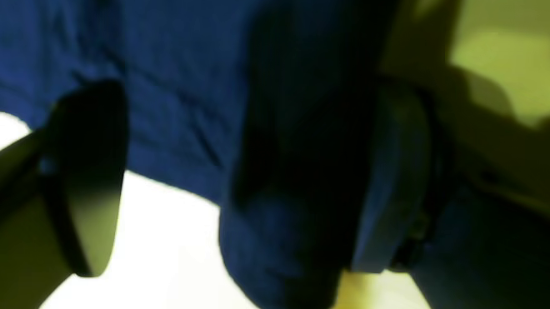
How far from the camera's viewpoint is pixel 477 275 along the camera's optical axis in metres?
0.078

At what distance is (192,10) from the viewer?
0.408 ft

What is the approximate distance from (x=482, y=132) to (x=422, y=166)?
29 millimetres

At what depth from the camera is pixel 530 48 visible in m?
0.091

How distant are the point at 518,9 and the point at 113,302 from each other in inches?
10.06

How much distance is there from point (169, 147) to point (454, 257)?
96 mm

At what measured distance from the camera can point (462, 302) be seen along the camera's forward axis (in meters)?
0.082

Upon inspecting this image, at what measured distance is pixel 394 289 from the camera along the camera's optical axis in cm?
13.4

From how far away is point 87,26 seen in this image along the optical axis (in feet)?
0.485

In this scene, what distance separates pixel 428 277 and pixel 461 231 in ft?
0.049

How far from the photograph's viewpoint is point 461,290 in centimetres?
8.2

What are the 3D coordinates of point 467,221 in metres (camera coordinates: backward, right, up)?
(-0.077, 0.031, -0.011)

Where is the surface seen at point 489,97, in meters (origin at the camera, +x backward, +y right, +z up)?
(-0.099, 0.045, 0.012)

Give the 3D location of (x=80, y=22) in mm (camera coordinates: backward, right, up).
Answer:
(-148, -67, 45)

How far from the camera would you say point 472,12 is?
9.4 cm

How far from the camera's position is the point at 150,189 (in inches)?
7.52

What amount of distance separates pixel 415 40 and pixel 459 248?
41mm
